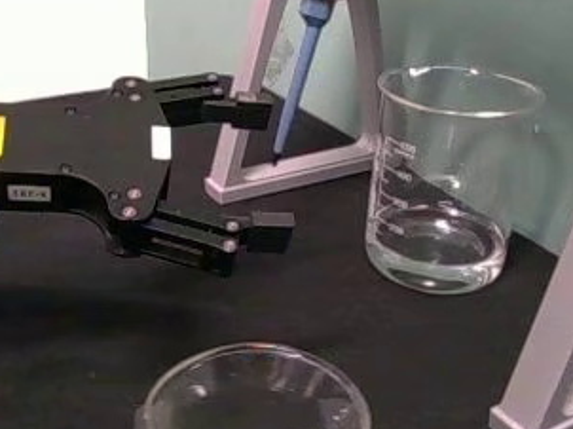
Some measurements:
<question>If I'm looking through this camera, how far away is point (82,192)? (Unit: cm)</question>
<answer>The range from the camera to point (82,192) is 30.7 centimeters.</answer>
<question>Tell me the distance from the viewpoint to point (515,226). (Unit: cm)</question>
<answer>Looking through the camera, point (515,226) is about 54.1 centimeters away.</answer>
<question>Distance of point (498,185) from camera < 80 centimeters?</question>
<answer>yes</answer>
